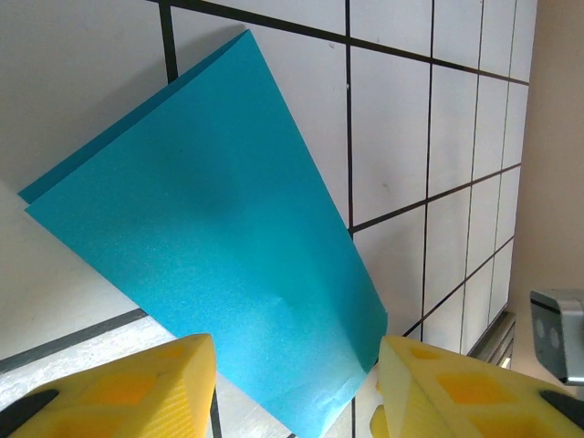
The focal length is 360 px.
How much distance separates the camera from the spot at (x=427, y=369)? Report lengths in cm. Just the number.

7.2

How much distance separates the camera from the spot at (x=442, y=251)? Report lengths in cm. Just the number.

31.1

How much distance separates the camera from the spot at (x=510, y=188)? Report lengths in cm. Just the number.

45.3

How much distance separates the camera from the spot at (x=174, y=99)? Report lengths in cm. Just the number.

11.7

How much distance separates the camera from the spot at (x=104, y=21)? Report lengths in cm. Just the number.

10.2

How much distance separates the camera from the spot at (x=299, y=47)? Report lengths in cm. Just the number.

15.9

